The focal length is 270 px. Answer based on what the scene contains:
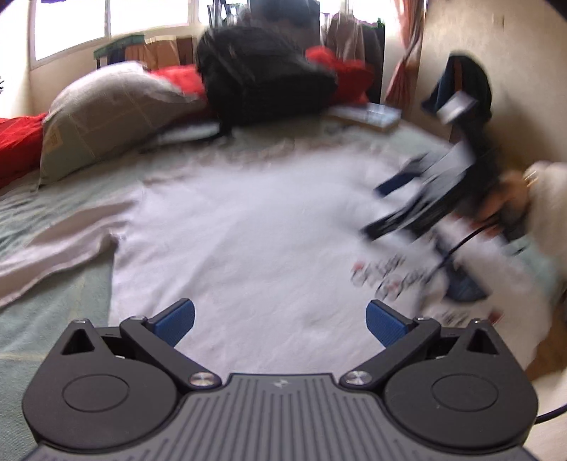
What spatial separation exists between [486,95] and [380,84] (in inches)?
40.26

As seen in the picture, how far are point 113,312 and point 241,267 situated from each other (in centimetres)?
12.4

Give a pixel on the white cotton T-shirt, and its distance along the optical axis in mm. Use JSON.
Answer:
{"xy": [390, 277], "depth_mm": 237}

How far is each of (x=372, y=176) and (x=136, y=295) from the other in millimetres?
370

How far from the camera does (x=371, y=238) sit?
10.70 inches

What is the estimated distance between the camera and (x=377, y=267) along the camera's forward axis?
24.6cm

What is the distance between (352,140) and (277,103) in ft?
0.67

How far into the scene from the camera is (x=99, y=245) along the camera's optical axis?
0.24 m

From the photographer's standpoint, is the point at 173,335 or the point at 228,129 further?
the point at 228,129

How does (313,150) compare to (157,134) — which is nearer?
(313,150)

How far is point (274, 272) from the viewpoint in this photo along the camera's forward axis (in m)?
0.24

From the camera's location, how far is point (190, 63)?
1.41 meters

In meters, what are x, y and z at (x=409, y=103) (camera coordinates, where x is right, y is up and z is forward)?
(1.010, 1.073, 1.714)

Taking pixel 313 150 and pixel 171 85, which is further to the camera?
pixel 171 85

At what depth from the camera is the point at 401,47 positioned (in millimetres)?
1538

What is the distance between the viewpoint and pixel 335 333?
0.19 metres

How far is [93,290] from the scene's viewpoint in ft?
0.68

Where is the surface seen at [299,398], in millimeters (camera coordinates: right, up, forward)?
(4, -34, 50)
